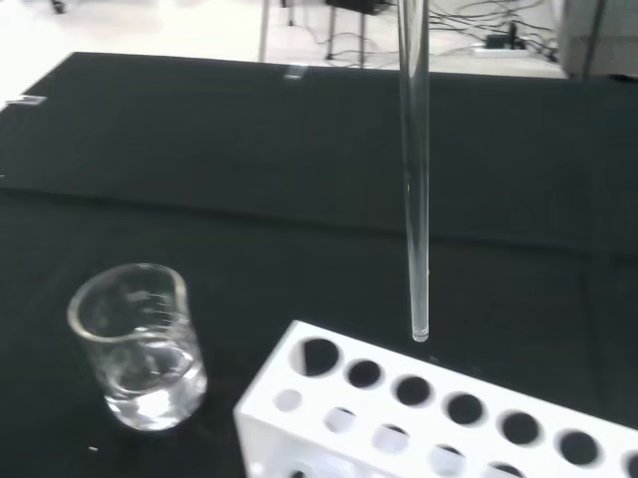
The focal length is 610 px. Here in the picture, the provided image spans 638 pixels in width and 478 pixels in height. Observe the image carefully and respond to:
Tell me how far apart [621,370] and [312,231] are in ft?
0.912

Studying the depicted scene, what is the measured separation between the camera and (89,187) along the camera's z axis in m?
0.633

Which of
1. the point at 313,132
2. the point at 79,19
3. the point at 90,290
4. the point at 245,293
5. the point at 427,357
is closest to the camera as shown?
the point at 90,290

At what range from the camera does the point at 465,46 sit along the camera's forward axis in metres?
2.489

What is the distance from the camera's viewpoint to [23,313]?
503 millimetres

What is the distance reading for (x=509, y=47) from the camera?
2467 mm

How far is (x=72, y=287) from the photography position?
0.524m

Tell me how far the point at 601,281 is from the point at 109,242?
0.434 metres

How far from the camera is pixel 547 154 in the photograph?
0.656 metres

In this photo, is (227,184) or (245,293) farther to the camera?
(227,184)

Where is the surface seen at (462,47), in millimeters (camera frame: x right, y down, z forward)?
(569, -786, 2492)

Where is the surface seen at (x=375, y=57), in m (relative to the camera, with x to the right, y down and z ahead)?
(0.205, -0.703, 2.343)

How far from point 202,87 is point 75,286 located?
0.367m

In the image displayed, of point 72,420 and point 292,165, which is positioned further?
point 292,165

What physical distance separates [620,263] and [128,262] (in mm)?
429

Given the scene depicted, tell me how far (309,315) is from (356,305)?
40mm

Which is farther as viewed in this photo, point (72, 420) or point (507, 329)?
point (507, 329)

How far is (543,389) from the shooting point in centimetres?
43.3

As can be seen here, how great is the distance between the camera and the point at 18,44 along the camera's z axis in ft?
8.288

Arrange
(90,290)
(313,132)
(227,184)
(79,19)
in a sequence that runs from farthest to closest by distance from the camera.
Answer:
(79,19)
(313,132)
(227,184)
(90,290)

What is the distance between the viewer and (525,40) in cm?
248.6

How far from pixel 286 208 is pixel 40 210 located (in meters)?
0.243

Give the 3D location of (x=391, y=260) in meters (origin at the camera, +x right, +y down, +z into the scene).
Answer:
(0.061, 0.018, 0.537)
